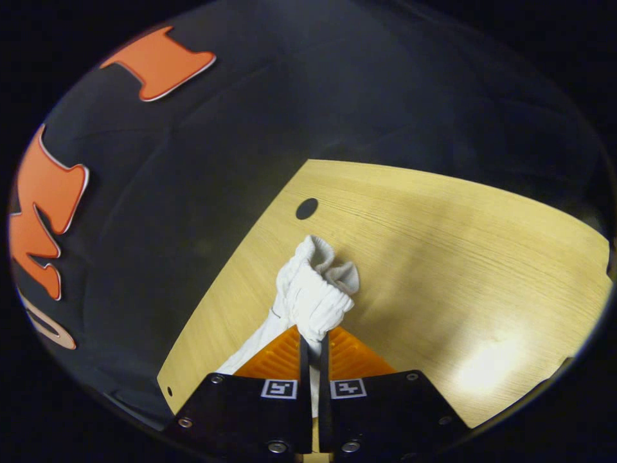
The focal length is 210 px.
Of the two, point (360, 200) and point (371, 335), which one is farther back? point (360, 200)
Would you say point (232, 290) sits under 0.52 m away from the camera? Reply YES or NO. YES
How much is the distance from point (448, 132) to point (319, 197) (m)? 0.478
Who's closer to the camera, point (191, 146) or point (448, 132)? point (191, 146)
